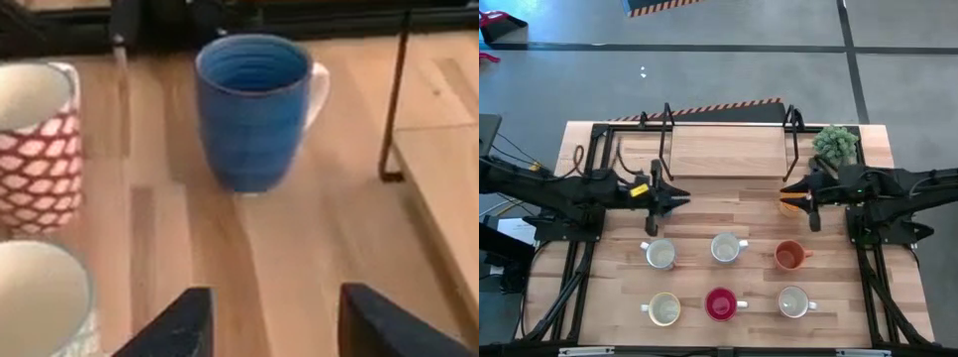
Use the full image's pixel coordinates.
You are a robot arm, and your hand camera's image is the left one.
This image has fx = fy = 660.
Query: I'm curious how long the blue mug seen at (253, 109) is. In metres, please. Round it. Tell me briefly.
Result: Physically, the blue mug seen at (253, 109) is about 0.12 m in length.
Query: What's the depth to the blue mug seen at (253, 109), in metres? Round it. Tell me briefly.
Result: The range from the camera to the blue mug seen at (253, 109) is 0.46 m.
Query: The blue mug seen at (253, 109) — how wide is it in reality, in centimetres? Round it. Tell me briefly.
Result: Edge to edge, the blue mug seen at (253, 109) spans 8 cm.
